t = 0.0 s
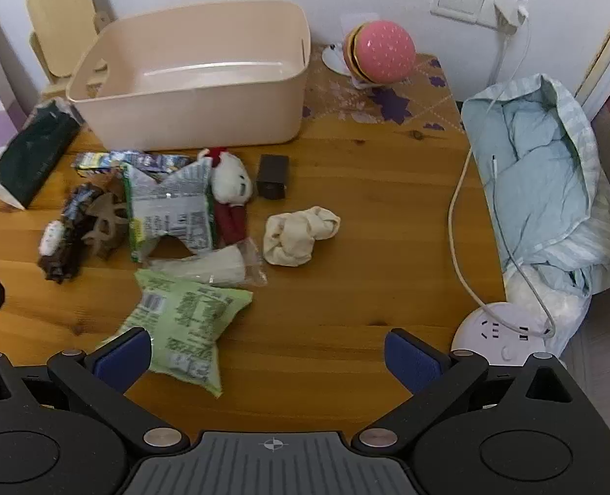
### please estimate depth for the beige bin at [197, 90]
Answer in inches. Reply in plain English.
The scene depth at the beige bin at [197, 90] is 13.7 inches.

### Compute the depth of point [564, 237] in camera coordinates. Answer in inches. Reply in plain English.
The camera sees point [564, 237] at a depth of 16.7 inches.

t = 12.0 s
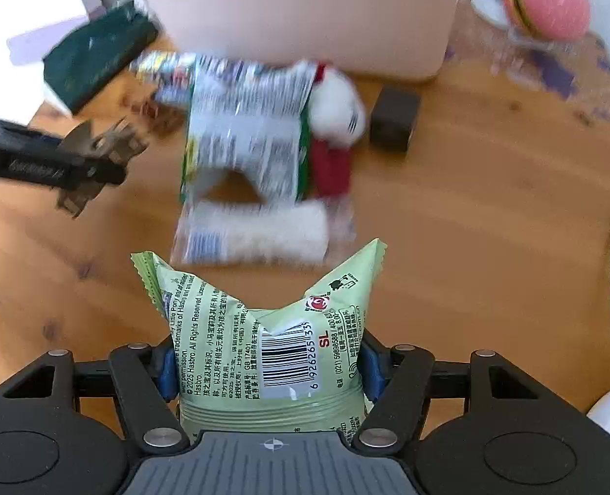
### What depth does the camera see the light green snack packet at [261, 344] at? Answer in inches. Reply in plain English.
The depth of the light green snack packet at [261, 344] is 3.8 inches.

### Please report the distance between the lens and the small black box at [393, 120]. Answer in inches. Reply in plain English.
From the look of it, the small black box at [393, 120] is 9.9 inches from the camera.

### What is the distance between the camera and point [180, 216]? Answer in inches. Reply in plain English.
Measured from the camera, point [180, 216] is 10.9 inches away.

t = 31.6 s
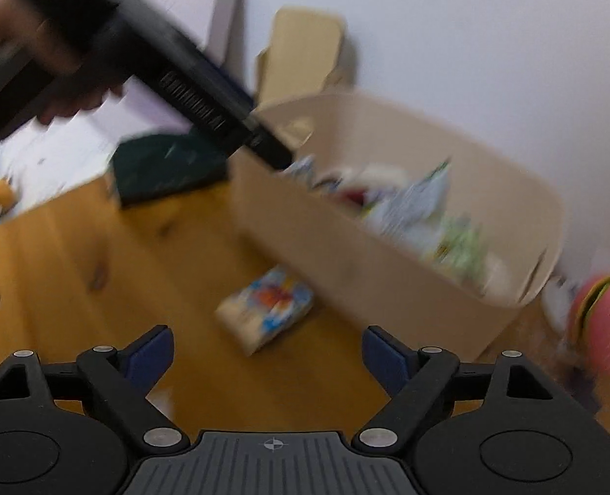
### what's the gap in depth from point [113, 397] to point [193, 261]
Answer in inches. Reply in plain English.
Measured from the camera, point [193, 261] sits behind point [113, 397] by 11.0 inches.

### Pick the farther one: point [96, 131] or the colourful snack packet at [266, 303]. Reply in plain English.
Of point [96, 131] and the colourful snack packet at [266, 303], the more remote from the camera is point [96, 131].

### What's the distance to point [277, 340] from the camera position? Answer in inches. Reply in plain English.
The distance between the camera and point [277, 340] comes out to 11.4 inches.

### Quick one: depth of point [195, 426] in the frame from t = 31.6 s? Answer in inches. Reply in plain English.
Point [195, 426] in the frame from t = 31.6 s sits 8.9 inches from the camera.

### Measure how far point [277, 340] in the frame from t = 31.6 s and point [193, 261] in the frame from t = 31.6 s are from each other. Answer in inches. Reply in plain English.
A string stretched from point [277, 340] in the frame from t = 31.6 s to point [193, 261] in the frame from t = 31.6 s would measure 4.7 inches.

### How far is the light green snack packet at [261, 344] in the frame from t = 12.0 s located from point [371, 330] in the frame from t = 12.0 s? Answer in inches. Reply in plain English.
The distance from the light green snack packet at [261, 344] in the frame from t = 12.0 s to point [371, 330] in the frame from t = 12.0 s is 5.8 inches.

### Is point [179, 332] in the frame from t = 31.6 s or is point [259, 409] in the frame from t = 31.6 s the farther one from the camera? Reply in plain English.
For point [179, 332] in the frame from t = 31.6 s versus point [259, 409] in the frame from t = 31.6 s, the deeper object is point [179, 332] in the frame from t = 31.6 s.

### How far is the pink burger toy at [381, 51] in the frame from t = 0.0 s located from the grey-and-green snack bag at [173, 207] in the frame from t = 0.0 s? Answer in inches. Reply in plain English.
The distance separating the pink burger toy at [381, 51] in the frame from t = 0.0 s and the grey-and-green snack bag at [173, 207] in the frame from t = 0.0 s is roughly 13.0 inches.

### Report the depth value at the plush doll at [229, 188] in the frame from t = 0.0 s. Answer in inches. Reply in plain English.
The range from the camera to the plush doll at [229, 188] in the frame from t = 0.0 s is 14.7 inches.

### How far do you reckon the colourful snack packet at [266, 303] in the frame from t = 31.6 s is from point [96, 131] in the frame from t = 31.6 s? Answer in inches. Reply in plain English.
The 3D distance between the colourful snack packet at [266, 303] in the frame from t = 31.6 s and point [96, 131] in the frame from t = 31.6 s comes to 43.8 inches.

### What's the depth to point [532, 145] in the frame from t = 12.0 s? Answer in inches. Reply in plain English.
From where the picture was taken, point [532, 145] in the frame from t = 12.0 s is about 10.7 inches away.

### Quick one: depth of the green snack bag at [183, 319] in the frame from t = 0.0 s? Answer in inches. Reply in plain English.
Along the camera's viewing axis, the green snack bag at [183, 319] in the frame from t = 0.0 s is 11.8 inches out.

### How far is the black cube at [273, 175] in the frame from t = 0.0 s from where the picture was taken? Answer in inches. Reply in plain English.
Relative to the camera, the black cube at [273, 175] in the frame from t = 0.0 s sits at a depth of 15.7 inches.

